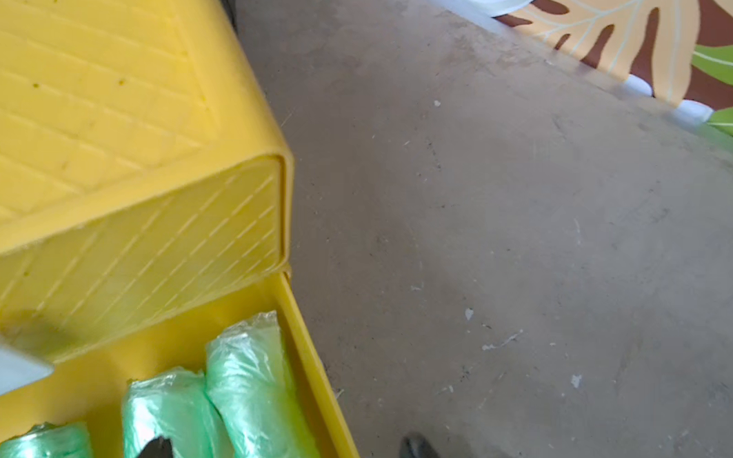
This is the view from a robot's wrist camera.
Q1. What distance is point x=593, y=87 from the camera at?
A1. roughly 42.9 cm

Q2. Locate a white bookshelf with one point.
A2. can't see any white bookshelf

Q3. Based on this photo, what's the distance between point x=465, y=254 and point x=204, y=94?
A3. roughly 27.3 cm

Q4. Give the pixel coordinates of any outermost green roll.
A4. x=273, y=432

